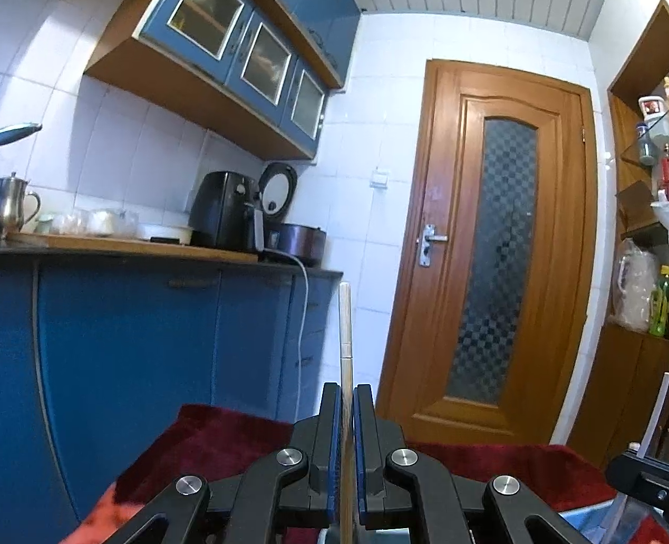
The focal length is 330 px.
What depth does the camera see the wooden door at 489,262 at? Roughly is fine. 1.2 metres
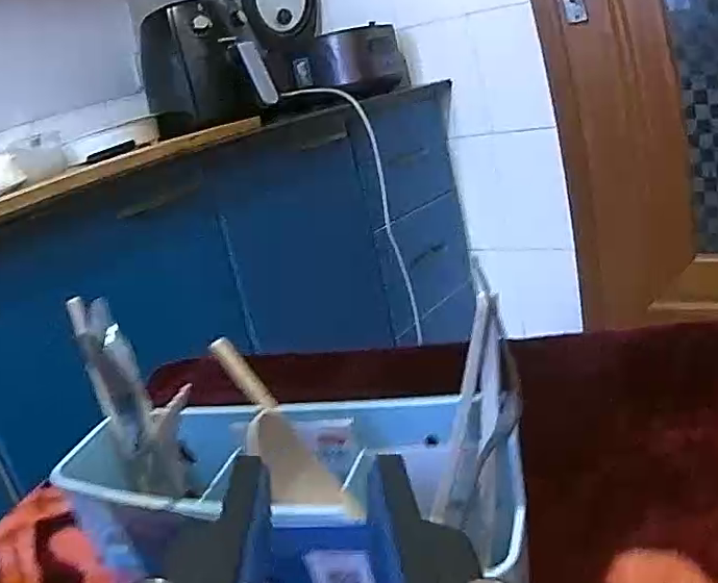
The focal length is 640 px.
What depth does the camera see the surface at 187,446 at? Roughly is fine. 0.3 metres
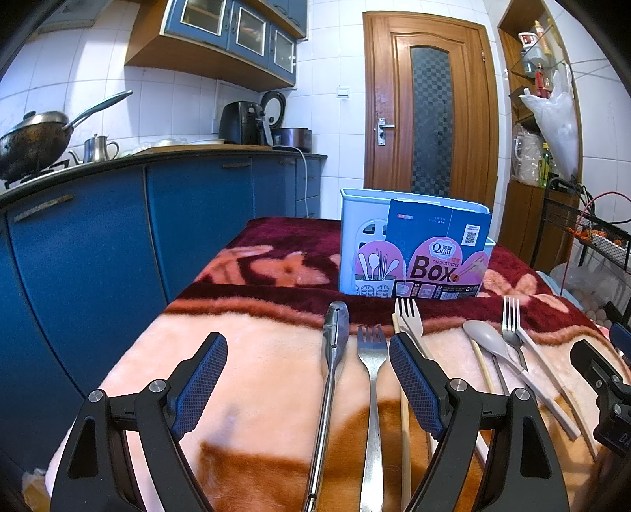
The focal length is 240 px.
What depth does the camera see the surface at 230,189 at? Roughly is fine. 0.8 metres
